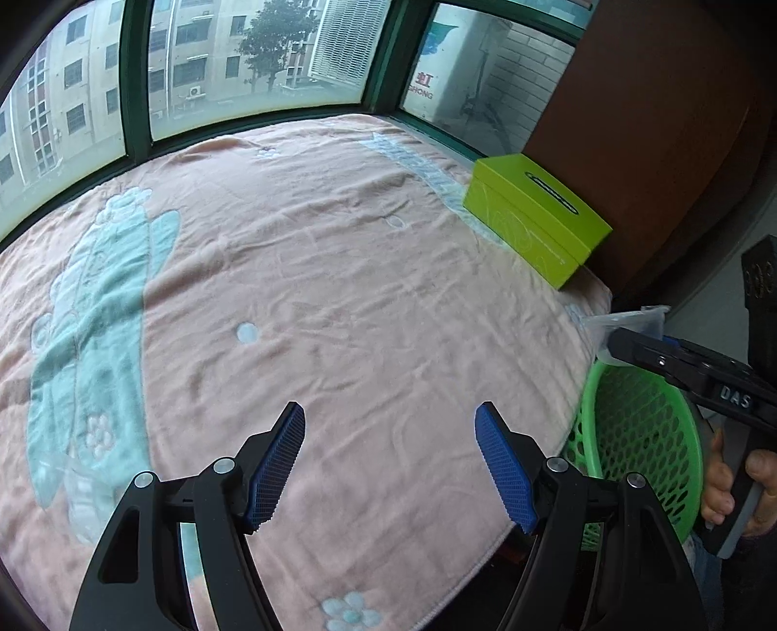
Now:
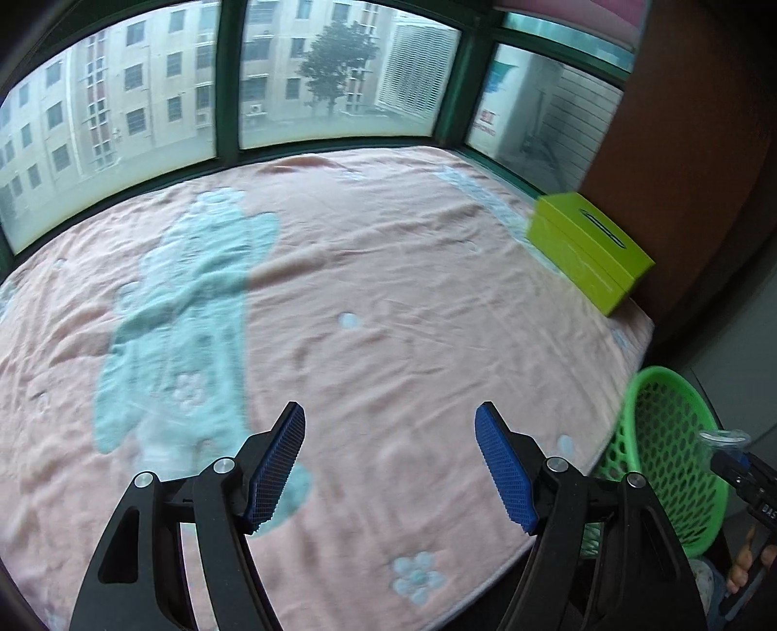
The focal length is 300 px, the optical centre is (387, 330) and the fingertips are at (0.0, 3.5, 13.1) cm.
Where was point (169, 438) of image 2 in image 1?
[90, 488]
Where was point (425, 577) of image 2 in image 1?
[359, 616]
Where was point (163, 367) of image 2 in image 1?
[74, 411]
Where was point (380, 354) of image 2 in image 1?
[281, 371]
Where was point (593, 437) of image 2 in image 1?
[547, 440]
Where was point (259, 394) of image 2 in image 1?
[159, 434]
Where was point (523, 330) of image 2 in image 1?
[458, 319]
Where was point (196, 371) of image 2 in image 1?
[101, 412]
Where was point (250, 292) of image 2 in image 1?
[146, 312]
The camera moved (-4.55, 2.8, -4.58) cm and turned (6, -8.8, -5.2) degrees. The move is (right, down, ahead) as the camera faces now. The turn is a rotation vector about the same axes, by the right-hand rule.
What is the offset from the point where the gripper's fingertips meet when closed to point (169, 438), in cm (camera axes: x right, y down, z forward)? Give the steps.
In image 1: (90, 488)
Lens distortion: too large to triangulate
Depth by eye ≈ 18.6 cm
Right of the camera ≈ -18.0 cm
Down from the camera ≈ 8.9 cm
Offset = (right, down, depth) - fingertips = (-18.0, 8.9, 18.6) - (0.0, 3.5, 13.1) = (-18.0, 5.4, 5.5) cm
Between the fingers? no
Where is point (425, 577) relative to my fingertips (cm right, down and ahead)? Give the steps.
In image 1: (359, 616)
Lens distortion: too large to triangulate
Depth by eye ≈ 15.8 cm
Right of the camera ≈ 2.7 cm
Down from the camera ≈ 17.7 cm
Offset = (right, down, depth) - fingertips = (2.7, 17.7, 15.8) - (0.0, 3.5, 13.1) = (2.7, 14.2, 2.7) cm
Between the fingers? no
